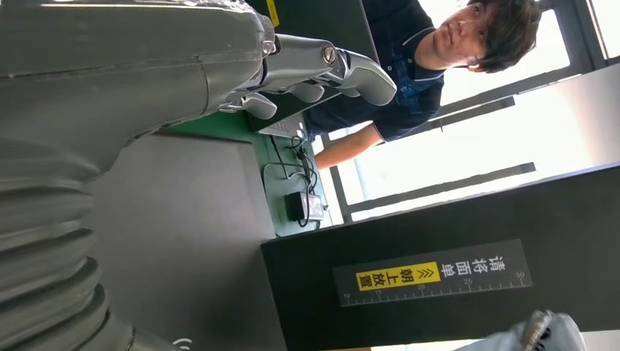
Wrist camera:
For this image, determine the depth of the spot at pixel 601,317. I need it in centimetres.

25.1

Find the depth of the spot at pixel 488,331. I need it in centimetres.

28.8

